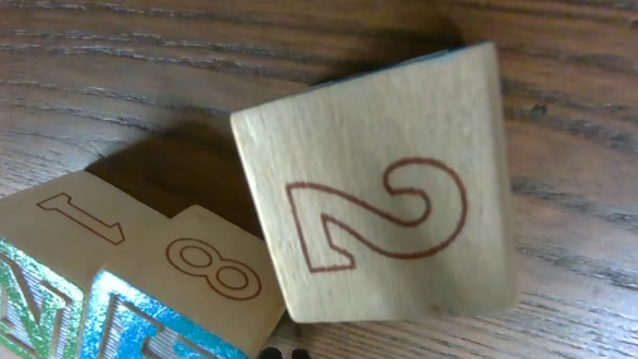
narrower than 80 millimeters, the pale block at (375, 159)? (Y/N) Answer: Y
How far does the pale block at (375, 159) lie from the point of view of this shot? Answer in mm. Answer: 53 millimeters, roughly.
